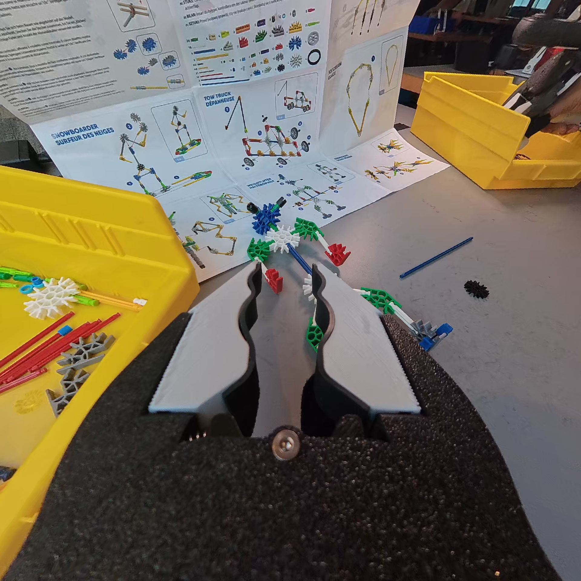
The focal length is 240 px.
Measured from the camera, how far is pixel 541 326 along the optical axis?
0.235 metres

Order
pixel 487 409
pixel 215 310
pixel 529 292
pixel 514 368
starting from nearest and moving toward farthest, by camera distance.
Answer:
pixel 215 310 < pixel 487 409 < pixel 514 368 < pixel 529 292

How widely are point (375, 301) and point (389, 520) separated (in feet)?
0.613

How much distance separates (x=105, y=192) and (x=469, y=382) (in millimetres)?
290

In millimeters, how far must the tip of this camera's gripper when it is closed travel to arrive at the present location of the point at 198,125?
313

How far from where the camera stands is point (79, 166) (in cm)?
30.2

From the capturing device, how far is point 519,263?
0.962 ft

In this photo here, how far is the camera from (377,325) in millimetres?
90

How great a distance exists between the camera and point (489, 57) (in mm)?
863

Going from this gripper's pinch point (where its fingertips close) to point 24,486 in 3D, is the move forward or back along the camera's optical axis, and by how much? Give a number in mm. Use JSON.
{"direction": "back", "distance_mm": 54}

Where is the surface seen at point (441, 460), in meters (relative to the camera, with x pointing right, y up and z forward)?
(0.033, -0.037, 0.053)

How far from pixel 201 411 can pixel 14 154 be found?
1.536ft

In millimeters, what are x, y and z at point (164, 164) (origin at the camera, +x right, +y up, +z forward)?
(-178, 177, 343)

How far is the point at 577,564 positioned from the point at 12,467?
12.56 inches

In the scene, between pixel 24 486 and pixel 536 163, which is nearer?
pixel 24 486

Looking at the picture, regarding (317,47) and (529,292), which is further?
(317,47)

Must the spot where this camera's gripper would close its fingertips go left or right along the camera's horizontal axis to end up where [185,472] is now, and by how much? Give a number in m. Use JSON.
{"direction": "left", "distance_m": 0.021}

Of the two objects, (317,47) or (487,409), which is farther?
(317,47)

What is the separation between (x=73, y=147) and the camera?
0.296 metres

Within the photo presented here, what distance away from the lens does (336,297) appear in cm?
10.5

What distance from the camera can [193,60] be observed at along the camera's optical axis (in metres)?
0.278

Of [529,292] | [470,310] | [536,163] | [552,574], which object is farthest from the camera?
[536,163]

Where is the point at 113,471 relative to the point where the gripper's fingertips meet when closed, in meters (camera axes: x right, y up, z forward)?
(-0.037, -0.052, -0.102)

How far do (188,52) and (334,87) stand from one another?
0.734ft

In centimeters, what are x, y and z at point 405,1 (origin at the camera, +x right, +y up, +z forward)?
(16.7, 41.9, 35.3)

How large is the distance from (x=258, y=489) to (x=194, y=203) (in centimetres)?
33.3

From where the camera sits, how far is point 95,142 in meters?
0.302
